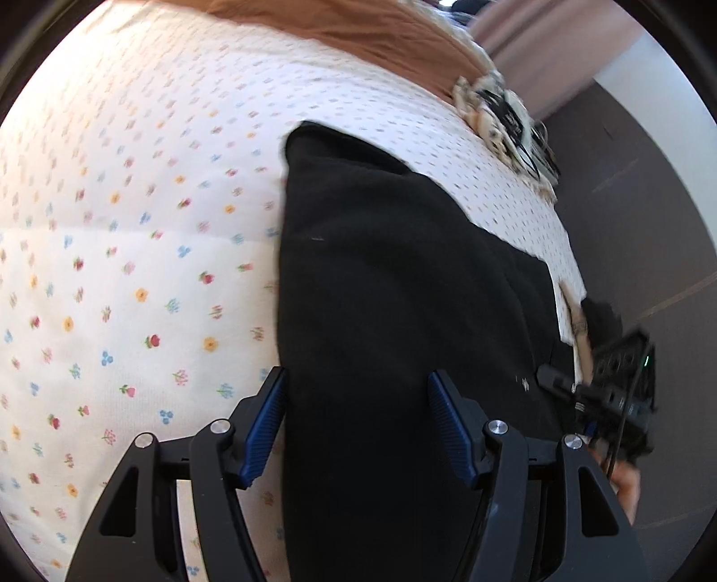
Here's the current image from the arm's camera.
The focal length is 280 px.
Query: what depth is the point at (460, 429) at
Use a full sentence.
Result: Looking through the camera, the point at (460, 429) is about 7.7cm away.
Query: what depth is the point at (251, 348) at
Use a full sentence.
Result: Looking through the camera, the point at (251, 348) is about 12.7cm away.
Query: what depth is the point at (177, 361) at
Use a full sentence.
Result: Looking through the camera, the point at (177, 361) is about 10.5cm away.
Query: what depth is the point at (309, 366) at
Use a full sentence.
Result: Looking through the camera, the point at (309, 366) is about 11.0cm away.
